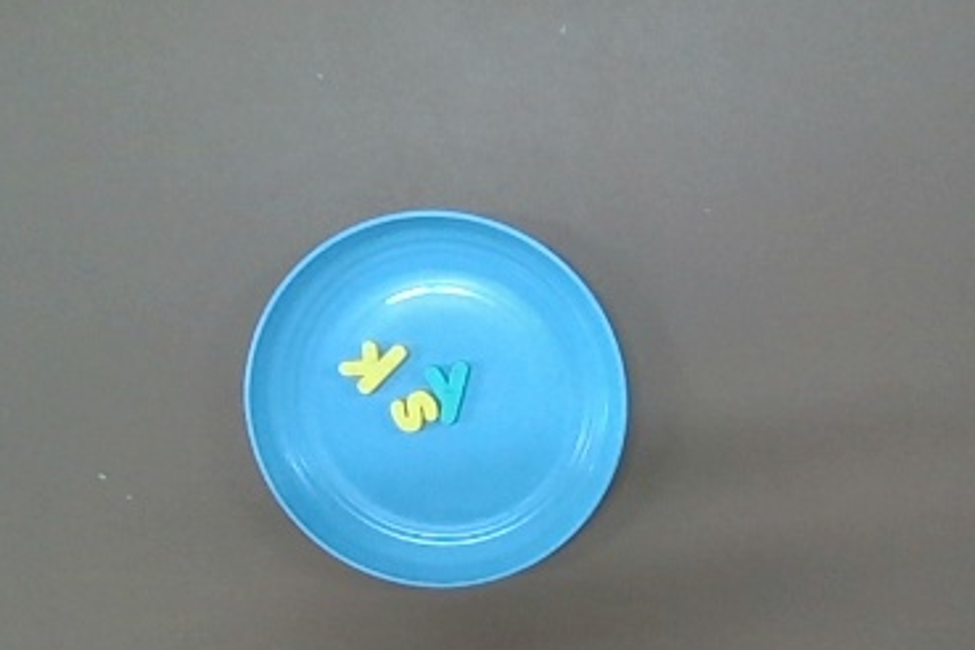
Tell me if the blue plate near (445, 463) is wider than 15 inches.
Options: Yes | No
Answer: No
